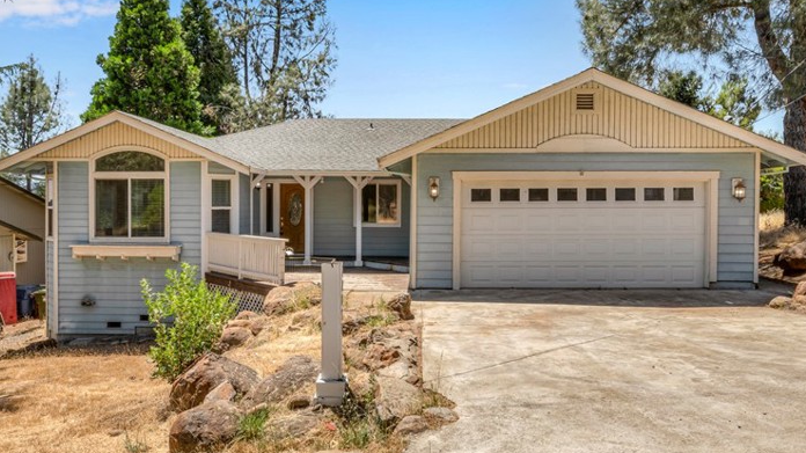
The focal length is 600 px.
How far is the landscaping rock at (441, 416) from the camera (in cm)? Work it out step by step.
Edges: (423, 415), (458, 415)
Real size ≈ 26.5 cm
Size in the image = 458 - 423 = 35 px
Depth = focal length · real size / size in the image = 600 · 26.5 / 35 = 454.3 cm
